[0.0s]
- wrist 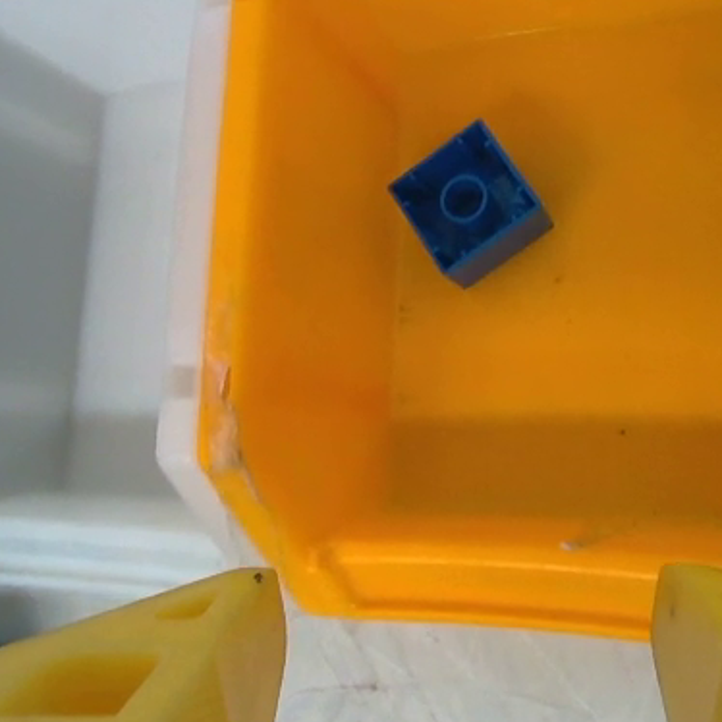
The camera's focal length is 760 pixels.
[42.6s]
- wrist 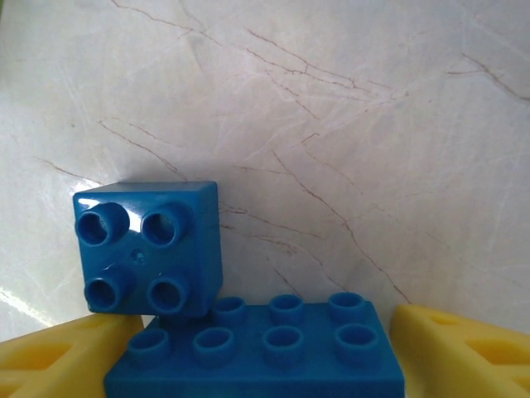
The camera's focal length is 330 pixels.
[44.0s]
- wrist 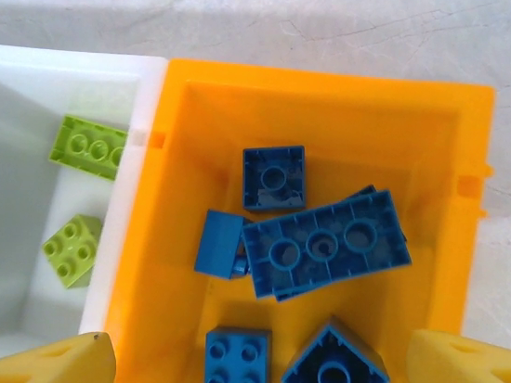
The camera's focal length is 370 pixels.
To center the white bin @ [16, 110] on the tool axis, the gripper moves 135 mm to the left and 35 mm up.
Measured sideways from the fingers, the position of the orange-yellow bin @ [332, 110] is 29 mm to the right.
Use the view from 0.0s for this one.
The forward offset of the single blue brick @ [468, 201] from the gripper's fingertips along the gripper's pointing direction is 135 mm.
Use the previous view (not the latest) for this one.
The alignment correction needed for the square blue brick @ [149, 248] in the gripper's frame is 28 mm to the left and 27 mm up.
